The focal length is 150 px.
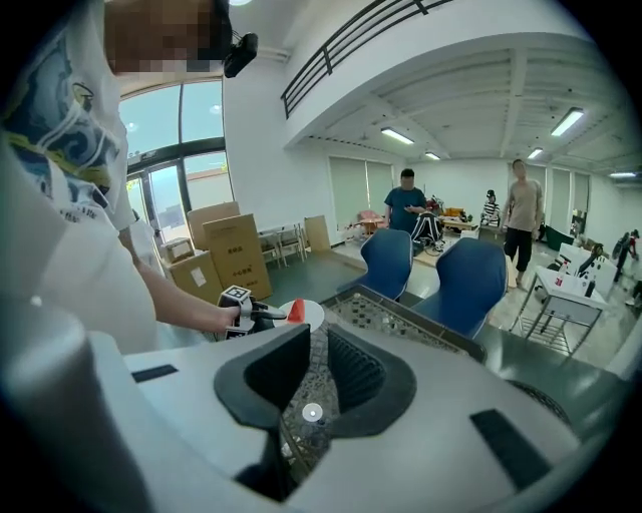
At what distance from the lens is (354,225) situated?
4.554m

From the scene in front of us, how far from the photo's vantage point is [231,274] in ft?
5.425

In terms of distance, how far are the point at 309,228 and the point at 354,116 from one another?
2.669 m

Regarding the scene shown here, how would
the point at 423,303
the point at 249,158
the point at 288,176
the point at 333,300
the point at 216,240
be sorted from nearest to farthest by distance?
the point at 333,300, the point at 423,303, the point at 216,240, the point at 249,158, the point at 288,176

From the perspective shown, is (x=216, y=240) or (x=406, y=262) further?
(x=216, y=240)

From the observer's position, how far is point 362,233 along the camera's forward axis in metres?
4.583

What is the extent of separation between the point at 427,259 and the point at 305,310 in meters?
1.471

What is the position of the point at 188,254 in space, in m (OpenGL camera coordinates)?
(-1.459, -0.023, -1.371)

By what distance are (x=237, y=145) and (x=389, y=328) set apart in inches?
149.79

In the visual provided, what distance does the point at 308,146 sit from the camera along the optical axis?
10.929 ft

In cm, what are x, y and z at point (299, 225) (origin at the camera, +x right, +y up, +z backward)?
(-44.0, 58.8, -324.1)

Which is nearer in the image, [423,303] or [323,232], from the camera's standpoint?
[423,303]

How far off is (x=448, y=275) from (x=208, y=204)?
392.4cm

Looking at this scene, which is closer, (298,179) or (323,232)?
(298,179)

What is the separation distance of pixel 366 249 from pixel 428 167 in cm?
615.4

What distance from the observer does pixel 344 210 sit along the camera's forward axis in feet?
14.663

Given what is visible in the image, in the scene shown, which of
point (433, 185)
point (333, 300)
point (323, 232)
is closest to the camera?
point (333, 300)

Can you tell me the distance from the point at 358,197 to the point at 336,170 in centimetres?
118.8

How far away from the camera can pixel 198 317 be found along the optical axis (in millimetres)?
287

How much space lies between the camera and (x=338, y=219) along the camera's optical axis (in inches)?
172.86

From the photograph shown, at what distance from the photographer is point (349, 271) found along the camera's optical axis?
243.5cm

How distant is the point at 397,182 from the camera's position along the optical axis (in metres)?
5.572

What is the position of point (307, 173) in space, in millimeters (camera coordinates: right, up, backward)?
(-303, 1964, -3500)
